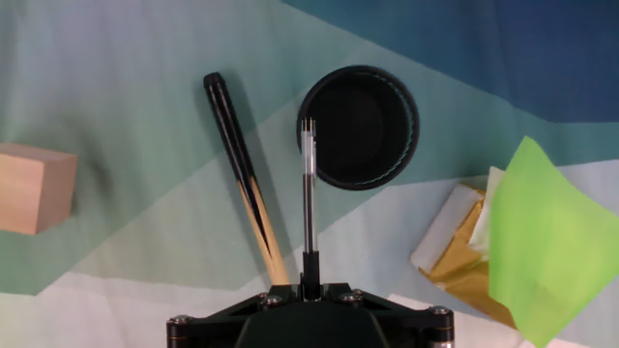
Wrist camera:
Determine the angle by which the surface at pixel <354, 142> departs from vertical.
87 degrees
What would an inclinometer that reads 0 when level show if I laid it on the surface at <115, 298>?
0 degrees
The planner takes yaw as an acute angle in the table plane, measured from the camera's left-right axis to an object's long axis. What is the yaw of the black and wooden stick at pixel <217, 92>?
73 degrees
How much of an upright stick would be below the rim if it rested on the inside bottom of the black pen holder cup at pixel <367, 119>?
9 cm
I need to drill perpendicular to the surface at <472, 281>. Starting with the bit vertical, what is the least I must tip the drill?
24 degrees
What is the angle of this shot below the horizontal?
82 degrees
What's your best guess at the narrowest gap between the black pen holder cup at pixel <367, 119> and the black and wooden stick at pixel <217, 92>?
5 cm
